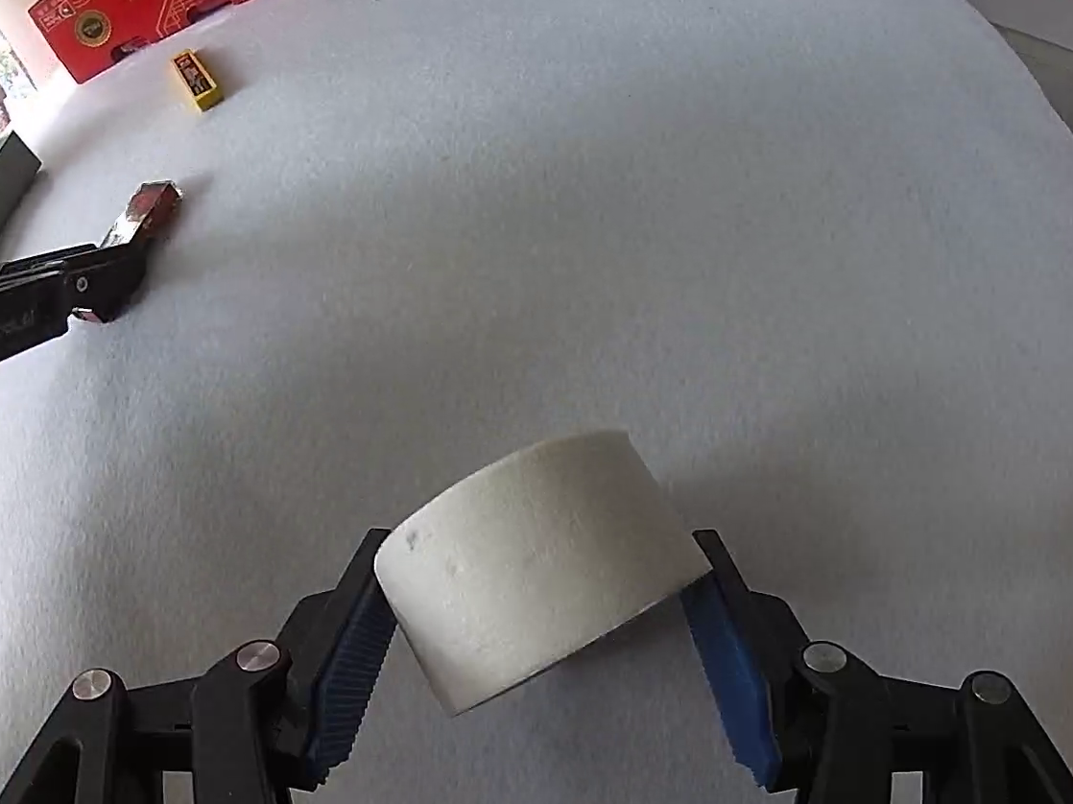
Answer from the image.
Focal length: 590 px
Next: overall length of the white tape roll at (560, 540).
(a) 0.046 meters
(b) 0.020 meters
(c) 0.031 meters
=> (a)
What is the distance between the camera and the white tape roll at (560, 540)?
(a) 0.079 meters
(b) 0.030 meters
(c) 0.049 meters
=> (a)
